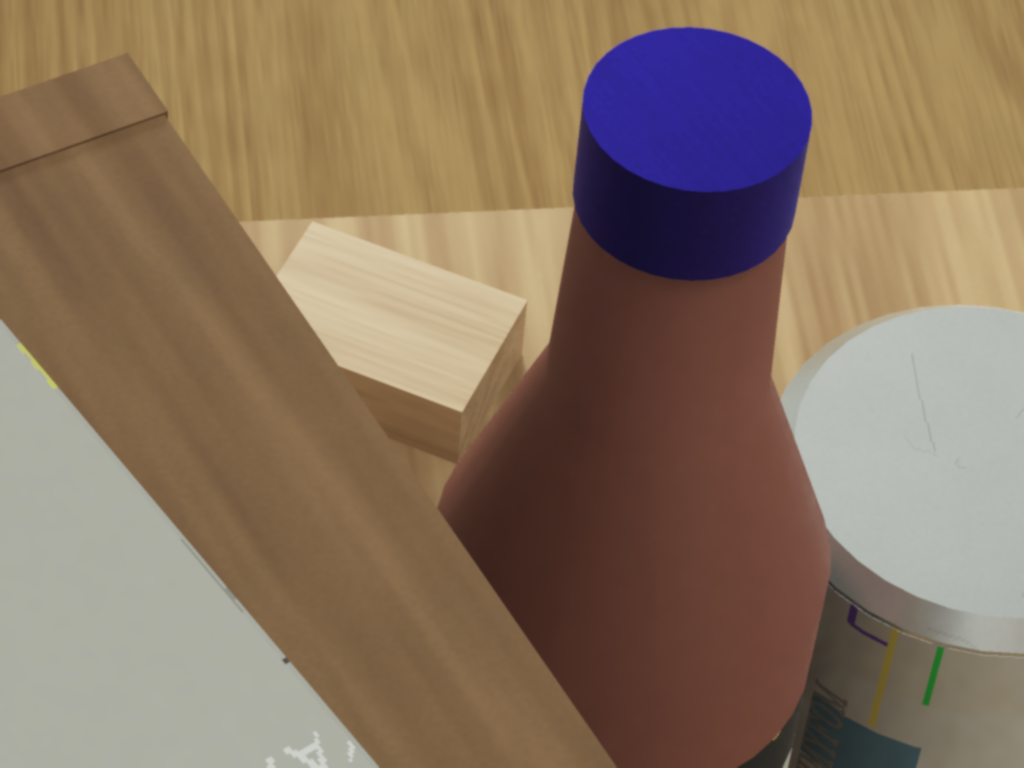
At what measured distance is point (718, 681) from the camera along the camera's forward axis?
0.505m

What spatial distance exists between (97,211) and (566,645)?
0.103 m

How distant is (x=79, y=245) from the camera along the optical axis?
43.8 centimetres

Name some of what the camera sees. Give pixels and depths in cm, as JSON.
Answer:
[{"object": "bottle", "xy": [664, 421], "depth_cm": 47.7}]

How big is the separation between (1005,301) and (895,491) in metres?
0.186

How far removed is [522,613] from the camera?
0.503 m

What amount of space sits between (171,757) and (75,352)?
84 mm

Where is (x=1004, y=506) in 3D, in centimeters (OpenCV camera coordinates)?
(8.0, 2.0, 56.9)

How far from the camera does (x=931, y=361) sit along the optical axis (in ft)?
1.929

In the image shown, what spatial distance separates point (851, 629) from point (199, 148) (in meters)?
1.115

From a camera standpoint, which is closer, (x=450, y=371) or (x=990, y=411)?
(x=990, y=411)

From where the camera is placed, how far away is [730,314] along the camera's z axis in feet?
1.522

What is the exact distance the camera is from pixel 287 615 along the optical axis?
1.323 ft

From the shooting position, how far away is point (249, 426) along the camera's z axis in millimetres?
421

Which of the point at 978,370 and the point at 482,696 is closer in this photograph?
the point at 482,696

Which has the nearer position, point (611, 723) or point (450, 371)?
point (611, 723)

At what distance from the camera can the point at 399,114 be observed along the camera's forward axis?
5.489 ft

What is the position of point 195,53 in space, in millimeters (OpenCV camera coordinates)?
(-154, -161, 1691)
